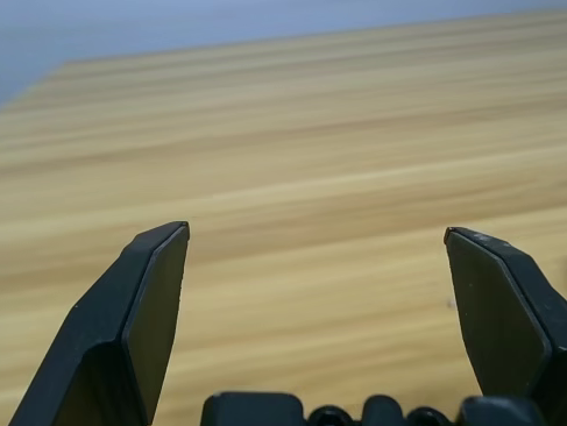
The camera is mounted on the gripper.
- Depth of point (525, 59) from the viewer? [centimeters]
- Somewhere near 63.0 centimeters.
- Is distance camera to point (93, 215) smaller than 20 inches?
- yep
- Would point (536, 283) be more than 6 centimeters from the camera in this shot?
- yep
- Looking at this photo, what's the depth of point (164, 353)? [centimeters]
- That's 9.8 centimeters.
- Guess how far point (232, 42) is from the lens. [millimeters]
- The camera is 909 millimeters from point (232, 42).
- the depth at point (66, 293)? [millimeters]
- 245 millimeters from the camera.
